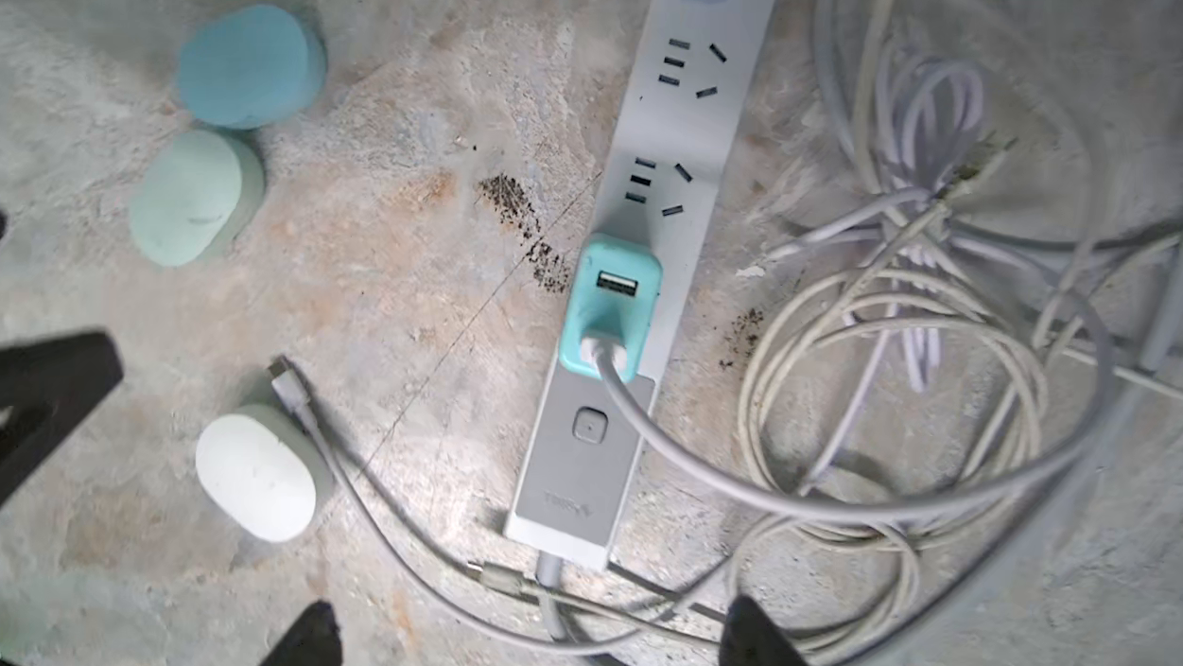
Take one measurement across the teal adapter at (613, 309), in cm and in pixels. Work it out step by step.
Actual span ~ 2.6 cm
Edge pixels: (569, 298), (651, 320)
Span in pixels = sqrt((651 - 569)**2 + (320 - 298)**2) = 85 px
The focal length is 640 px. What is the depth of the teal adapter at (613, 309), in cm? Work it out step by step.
Depth = focal length * actual span / span in pixels = 640 * 2.6 / 85 = 19.6 cm
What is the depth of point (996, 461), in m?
0.255
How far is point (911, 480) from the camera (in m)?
0.265
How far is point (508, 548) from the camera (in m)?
0.286
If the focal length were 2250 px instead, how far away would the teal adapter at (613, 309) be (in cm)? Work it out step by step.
Depth = focal length * actual span / span in pixels = 2250 * 2.6 / 85 = 68.8 cm
